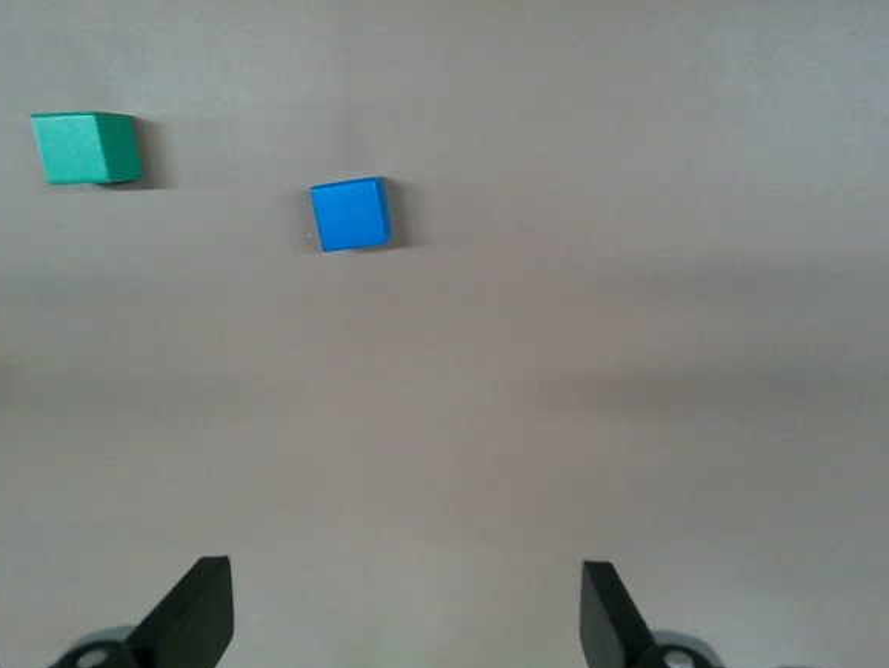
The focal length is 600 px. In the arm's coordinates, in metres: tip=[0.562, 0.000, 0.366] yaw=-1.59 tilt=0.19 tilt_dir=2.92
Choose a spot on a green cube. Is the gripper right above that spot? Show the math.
Green cube: at (88, 146)
Going straight down, the gripper lands at: (452, 299)
Offset right in the picture ≈ -0.266 m
Offset up in the picture ≈ 0.126 m
Picture right, in the arm's axes = (cos(yaw), sin(yaw)) = (cos(-1.59), sin(-1.59)) = (-0.019, -1.000)
Picture up, in the arm's axes = (-sin(yaw), cos(yaw)) = (1.000, -0.019)
Move = offset right × picture right + offset up × picture up = -0.266 × (-0.019, -1.000) + 0.126 × (1.000, -0.019) = (0.131, 0.264) m
Goal = tip + move = (0.562, 0.000) + (0.131, 0.264) = (0.693, 0.264) m
Distance to move = √(0.131² + 0.264²) = 0.295 m
Lined up (within 0.02 m)? 0.295 ≥ 0.02, so no
